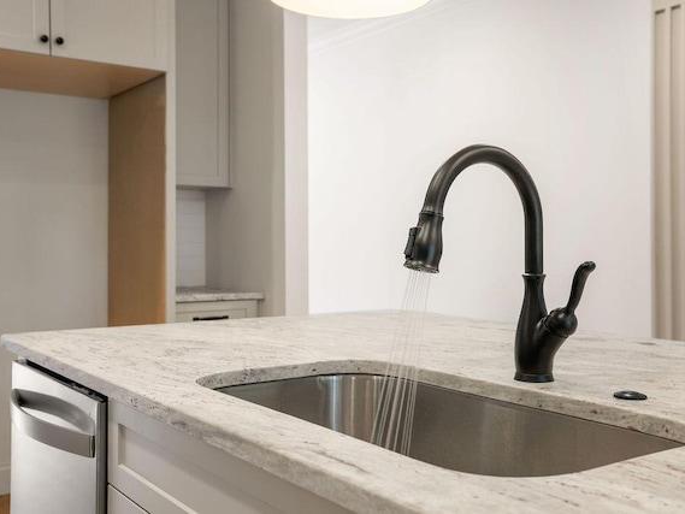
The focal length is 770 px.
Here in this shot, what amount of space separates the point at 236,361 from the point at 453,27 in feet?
15.3

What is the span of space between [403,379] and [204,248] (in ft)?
9.14

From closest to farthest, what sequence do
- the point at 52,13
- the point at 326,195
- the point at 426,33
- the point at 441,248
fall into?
1. the point at 441,248
2. the point at 52,13
3. the point at 426,33
4. the point at 326,195

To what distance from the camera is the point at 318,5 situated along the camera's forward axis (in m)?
1.87

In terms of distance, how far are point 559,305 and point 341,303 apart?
247 centimetres

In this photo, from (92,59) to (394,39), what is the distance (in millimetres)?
3546

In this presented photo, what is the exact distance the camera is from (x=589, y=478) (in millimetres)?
739

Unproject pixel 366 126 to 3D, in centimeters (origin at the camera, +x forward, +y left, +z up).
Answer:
(658, -21, 111)

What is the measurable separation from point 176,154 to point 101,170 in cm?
38

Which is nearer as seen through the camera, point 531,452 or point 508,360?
point 531,452

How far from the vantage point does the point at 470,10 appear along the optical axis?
5.44 metres

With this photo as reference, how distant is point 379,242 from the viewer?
6.46 metres

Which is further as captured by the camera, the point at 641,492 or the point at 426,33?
the point at 426,33

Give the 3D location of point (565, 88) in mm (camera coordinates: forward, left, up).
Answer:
(4740, -1376, 1041)

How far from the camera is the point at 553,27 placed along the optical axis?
4799 millimetres

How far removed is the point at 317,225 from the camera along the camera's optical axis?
7.19 m

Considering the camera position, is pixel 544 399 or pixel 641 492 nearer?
pixel 641 492

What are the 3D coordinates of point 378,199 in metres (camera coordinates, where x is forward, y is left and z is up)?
(6.44, -0.30, 0.48)

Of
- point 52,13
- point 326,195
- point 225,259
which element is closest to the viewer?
point 52,13

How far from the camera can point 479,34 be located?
17.6 feet

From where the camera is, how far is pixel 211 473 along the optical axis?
1019mm

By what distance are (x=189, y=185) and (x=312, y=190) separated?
3566 millimetres

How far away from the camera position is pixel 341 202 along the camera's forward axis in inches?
271
